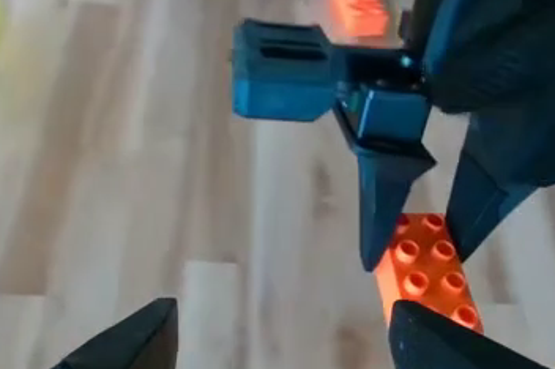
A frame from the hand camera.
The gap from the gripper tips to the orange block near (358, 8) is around 41.6 centimetres.
